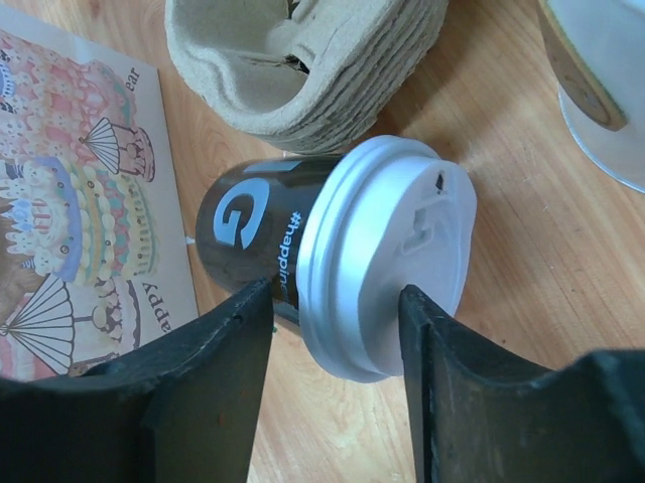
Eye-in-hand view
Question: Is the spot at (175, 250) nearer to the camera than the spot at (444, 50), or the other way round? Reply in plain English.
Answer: From the camera's viewpoint, the closer of the spot at (444, 50) and the spot at (175, 250) is the spot at (444, 50).

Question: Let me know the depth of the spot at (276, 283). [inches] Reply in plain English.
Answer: The camera sees the spot at (276, 283) at a depth of 5.9 inches.

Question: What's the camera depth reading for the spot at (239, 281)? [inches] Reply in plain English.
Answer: The distance from the camera to the spot at (239, 281) comes out to 6.6 inches.

